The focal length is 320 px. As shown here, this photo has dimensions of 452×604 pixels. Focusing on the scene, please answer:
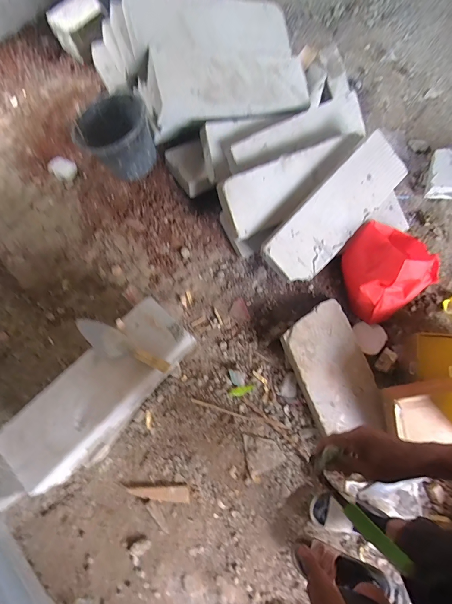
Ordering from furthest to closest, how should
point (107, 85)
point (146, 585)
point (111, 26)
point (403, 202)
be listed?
point (403, 202), point (107, 85), point (111, 26), point (146, 585)

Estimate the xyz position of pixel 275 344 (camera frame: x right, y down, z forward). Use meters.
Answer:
(0.185, 0.159, 1.173)

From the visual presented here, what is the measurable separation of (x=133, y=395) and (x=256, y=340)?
1.591 feet

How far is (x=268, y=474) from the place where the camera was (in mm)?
1056

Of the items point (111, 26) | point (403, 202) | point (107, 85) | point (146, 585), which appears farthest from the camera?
point (403, 202)

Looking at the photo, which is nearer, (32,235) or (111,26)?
(111,26)

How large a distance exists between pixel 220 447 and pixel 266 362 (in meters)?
0.33

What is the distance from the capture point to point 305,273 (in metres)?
1.08

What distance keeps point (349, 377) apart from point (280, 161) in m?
0.78

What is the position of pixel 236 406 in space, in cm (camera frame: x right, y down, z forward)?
(3.7, 37.0, 111.9)

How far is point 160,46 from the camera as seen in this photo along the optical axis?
1021 mm

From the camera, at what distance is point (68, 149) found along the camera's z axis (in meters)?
1.40

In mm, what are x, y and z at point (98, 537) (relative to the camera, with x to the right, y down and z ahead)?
(-395, 731, 982)

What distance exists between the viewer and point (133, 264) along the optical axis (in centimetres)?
127.6

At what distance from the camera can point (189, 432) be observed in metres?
1.09

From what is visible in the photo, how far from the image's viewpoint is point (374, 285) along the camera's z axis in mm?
1071

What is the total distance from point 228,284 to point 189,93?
0.68 metres

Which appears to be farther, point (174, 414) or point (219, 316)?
point (219, 316)

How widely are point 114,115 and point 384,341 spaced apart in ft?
4.17

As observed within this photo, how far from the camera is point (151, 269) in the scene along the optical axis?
1267 millimetres

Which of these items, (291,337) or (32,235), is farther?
(32,235)

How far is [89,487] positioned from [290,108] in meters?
1.49

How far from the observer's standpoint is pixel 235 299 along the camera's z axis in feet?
4.03
